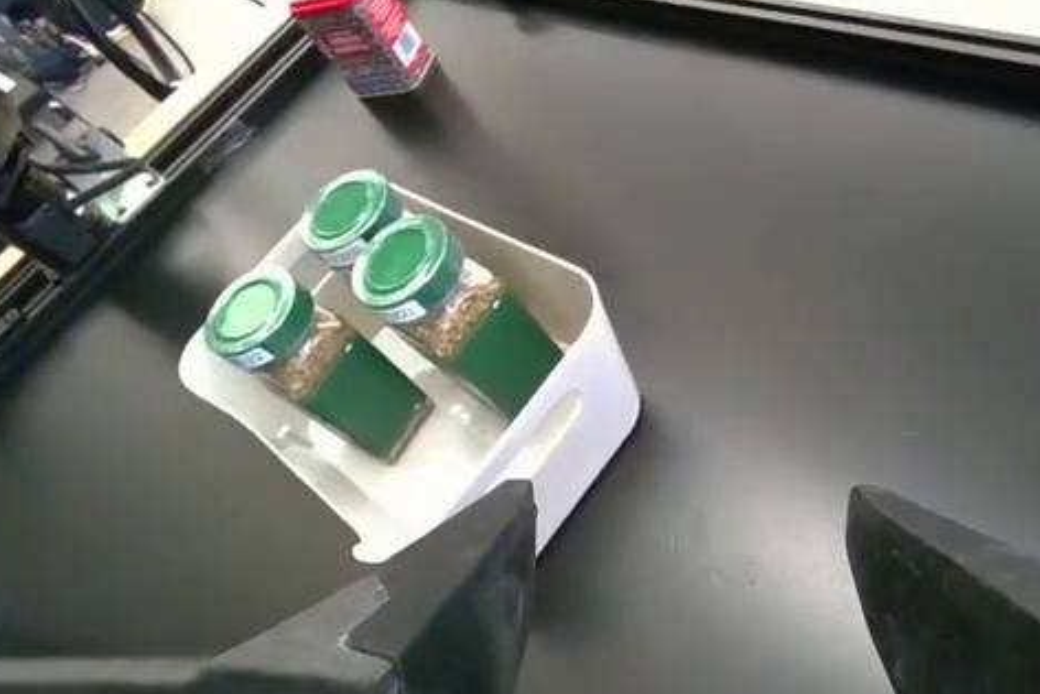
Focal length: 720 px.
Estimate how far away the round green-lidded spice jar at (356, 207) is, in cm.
30.4
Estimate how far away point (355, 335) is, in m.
0.319
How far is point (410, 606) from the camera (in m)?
0.067
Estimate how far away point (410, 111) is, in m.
0.544
